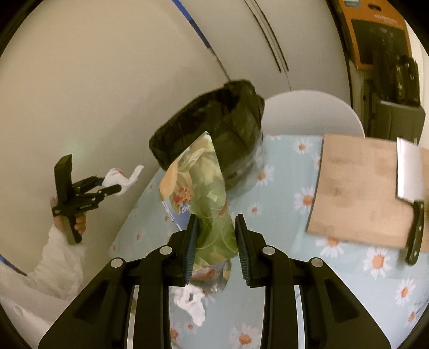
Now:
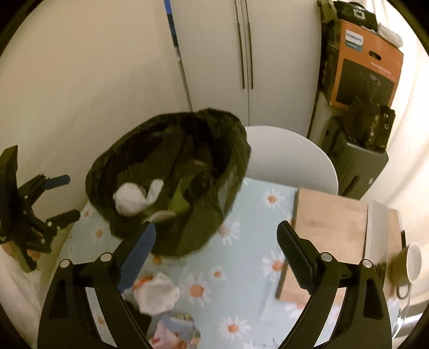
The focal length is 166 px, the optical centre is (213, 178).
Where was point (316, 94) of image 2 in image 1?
[346, 63]
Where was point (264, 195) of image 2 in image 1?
[295, 145]
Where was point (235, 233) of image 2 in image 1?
[270, 176]
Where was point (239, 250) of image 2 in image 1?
[273, 189]
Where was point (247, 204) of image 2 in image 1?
[280, 154]
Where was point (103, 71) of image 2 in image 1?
[150, 77]
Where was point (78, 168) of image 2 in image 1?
[142, 153]
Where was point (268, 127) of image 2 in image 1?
[291, 92]
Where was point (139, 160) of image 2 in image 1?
[190, 130]
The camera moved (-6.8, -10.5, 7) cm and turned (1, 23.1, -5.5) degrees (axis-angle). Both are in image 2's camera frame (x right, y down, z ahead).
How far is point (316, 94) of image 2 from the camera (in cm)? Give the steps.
Match in image 1: (346, 63)
Lens distortion: too large to triangulate
Estimated depth ≈ 87.4 cm
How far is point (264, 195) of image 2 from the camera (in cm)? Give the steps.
Match in image 1: (295, 145)
Lens distortion: too large to triangulate
Estimated depth ≈ 37.0 cm
